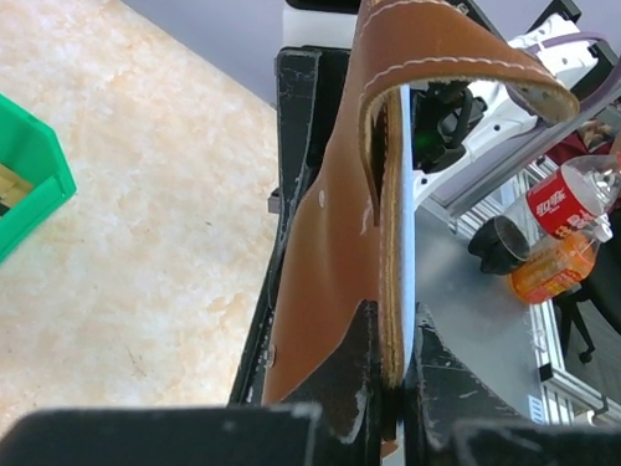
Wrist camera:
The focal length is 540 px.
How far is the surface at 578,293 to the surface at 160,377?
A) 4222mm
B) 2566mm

B

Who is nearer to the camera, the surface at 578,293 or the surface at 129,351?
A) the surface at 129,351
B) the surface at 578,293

A

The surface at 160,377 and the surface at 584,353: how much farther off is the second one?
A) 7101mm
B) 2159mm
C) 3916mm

B

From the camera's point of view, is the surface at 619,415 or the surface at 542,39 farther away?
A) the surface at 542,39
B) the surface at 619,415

B

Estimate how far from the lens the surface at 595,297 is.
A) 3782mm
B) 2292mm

B

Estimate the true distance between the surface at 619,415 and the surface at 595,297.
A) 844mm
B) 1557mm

B

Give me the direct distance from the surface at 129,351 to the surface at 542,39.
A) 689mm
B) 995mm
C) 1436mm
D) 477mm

D

